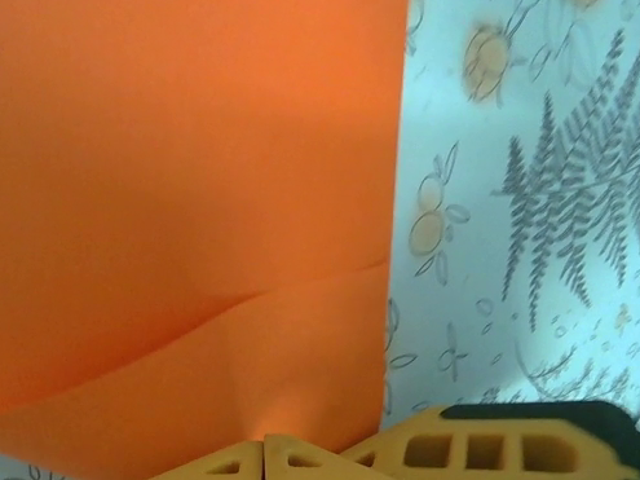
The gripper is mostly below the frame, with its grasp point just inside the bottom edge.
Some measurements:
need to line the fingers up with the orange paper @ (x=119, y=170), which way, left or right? left
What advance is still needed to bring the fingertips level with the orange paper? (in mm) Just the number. 7
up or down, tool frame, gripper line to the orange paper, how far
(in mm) up 52
